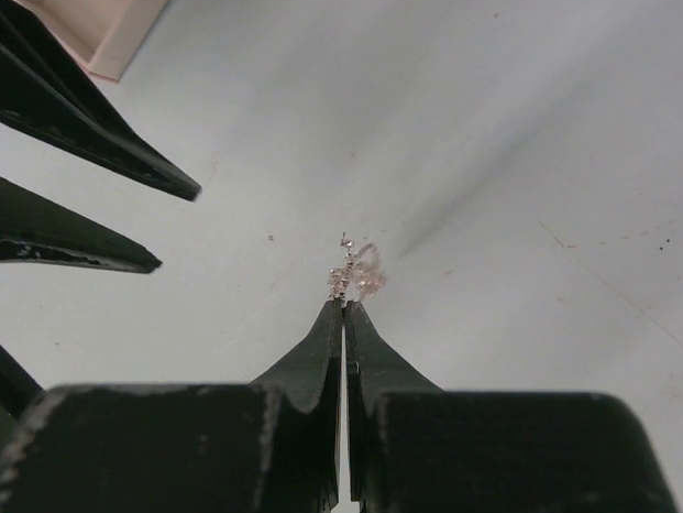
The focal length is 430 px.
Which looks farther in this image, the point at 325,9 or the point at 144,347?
the point at 144,347

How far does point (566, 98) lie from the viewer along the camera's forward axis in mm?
276

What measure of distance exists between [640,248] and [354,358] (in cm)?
27.3

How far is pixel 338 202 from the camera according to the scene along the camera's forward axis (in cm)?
31.2

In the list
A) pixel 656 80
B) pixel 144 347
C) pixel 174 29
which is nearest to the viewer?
pixel 656 80

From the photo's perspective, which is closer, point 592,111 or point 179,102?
point 592,111

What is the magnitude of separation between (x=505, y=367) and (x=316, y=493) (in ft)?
0.901

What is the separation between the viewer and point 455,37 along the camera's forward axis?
28.4cm

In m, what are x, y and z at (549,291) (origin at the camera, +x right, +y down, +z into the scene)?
(0.144, 0.024, 0.294)

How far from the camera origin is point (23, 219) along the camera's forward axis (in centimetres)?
12.8

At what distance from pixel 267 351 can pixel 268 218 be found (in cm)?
10.4

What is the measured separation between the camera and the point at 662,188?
0.896ft

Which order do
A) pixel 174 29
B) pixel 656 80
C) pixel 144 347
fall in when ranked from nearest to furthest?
pixel 656 80
pixel 174 29
pixel 144 347

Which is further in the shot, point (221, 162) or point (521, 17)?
point (221, 162)

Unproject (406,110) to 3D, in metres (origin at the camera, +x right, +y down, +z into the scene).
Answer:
(0.045, -0.100, 0.295)

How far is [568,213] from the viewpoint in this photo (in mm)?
285

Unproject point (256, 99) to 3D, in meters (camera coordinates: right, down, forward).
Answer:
(-0.061, -0.113, 0.312)

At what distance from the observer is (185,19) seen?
1.029ft

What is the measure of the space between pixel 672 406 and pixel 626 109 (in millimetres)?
204

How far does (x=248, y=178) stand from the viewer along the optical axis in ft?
1.053

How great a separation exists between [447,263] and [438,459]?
28.2 cm

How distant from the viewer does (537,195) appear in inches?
11.31

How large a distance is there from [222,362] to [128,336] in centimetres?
8.5
